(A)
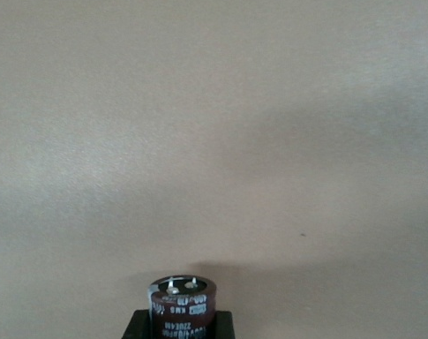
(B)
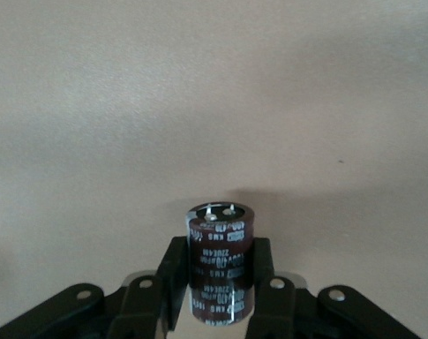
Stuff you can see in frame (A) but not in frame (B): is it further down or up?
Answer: Up.
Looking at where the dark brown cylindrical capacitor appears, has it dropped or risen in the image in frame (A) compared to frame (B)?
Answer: Dropped.
